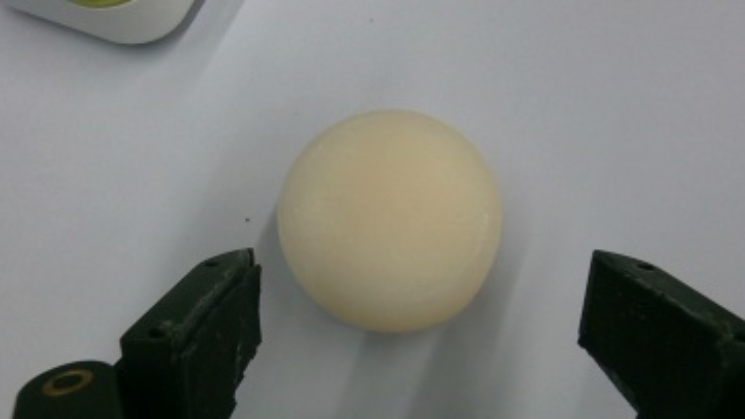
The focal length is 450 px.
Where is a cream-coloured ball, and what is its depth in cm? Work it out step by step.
Position in the image: (393, 215)
Edges: (290, 170), (488, 269)
Apparent size = √((488 − 290)² + (269 − 170)²) = 221 px
Physical size ≈ 6.2 cm
Depth = focal length × physical size / apparent size = 450 × 6.2 / 221 = 12.6 cm
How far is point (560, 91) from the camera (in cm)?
17.2
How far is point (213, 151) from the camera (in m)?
0.170
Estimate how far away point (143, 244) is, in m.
0.161
